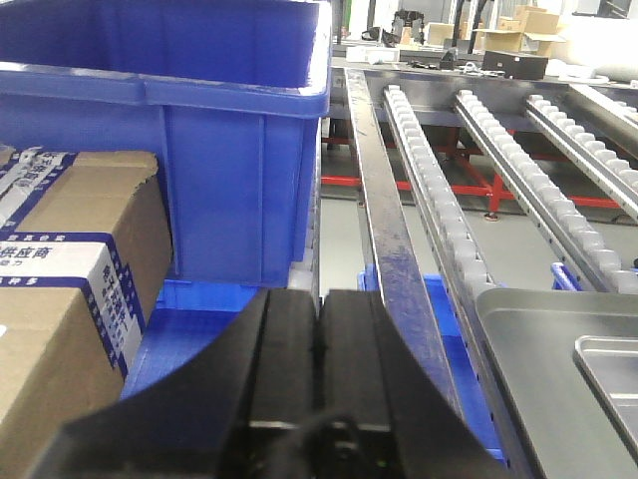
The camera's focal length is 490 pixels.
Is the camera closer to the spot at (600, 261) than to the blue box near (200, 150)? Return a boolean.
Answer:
False
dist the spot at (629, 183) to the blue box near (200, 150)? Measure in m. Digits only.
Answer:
0.622
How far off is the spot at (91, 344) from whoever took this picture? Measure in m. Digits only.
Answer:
0.248
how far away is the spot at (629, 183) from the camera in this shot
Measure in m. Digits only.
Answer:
0.684
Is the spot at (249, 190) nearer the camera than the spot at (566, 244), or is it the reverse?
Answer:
spot at (249, 190)
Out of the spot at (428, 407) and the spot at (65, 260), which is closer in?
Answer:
spot at (428, 407)
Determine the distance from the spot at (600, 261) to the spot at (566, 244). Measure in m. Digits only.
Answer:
0.060
